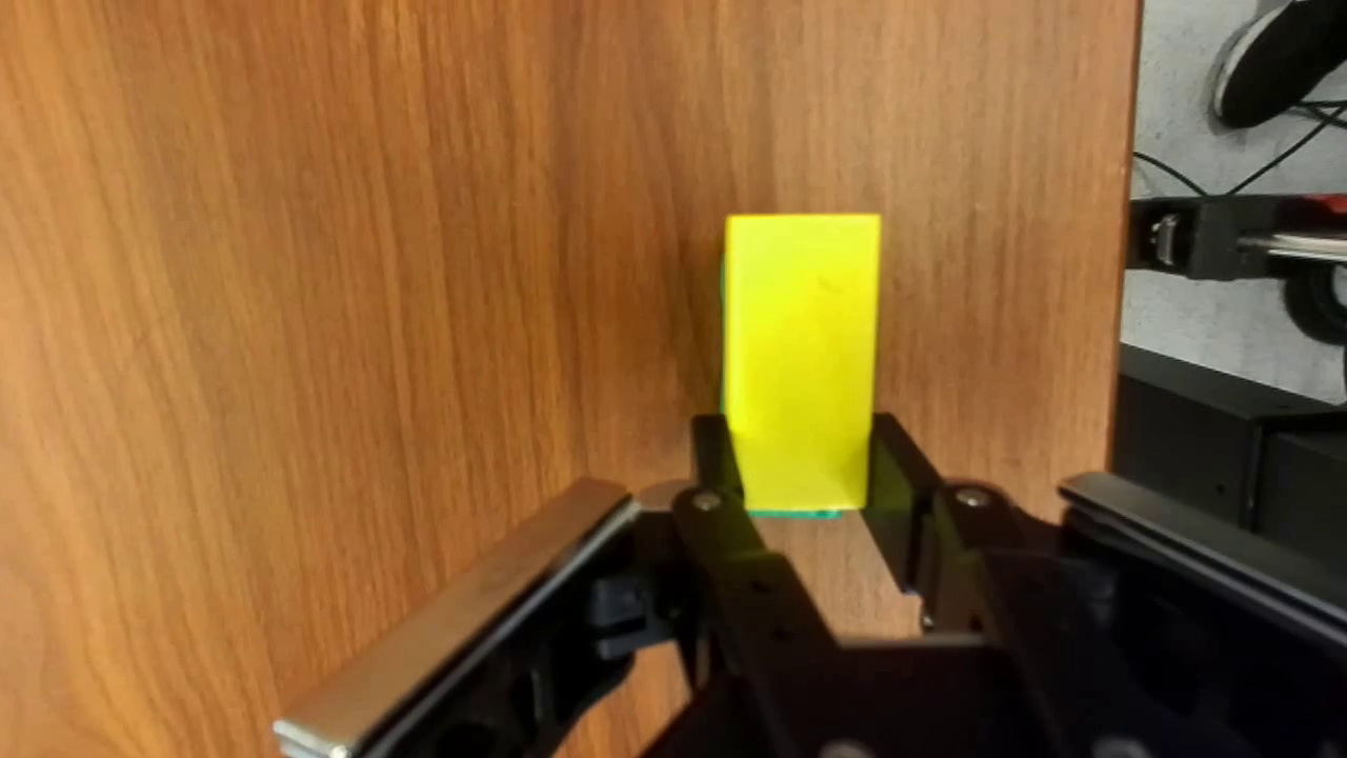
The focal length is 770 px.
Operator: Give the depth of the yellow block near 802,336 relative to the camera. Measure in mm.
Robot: 151 millimetres
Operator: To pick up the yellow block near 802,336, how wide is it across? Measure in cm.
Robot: 3.0 centimetres
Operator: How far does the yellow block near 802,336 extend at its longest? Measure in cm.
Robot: 6.1 centimetres
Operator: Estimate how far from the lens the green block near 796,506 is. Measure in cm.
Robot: 15.9 centimetres
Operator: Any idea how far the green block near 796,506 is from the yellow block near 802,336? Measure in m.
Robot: 0.035 metres
